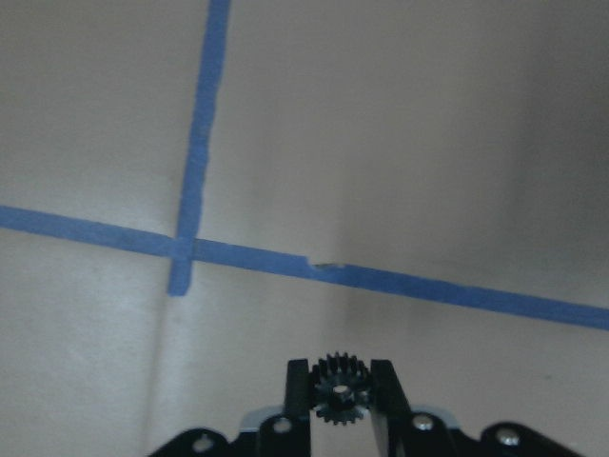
How far from the spot at (230, 46) is the spot at (321, 221) in centimetres? 8.5
How far from the spot at (253, 320) is the spot at (210, 265) in centimetres? 3.2
How far from the spot at (294, 165) is the spot at (127, 183) in centimetres? 7.5
Report the depth value at the spot at (253, 320). (in centimetres) 20.0
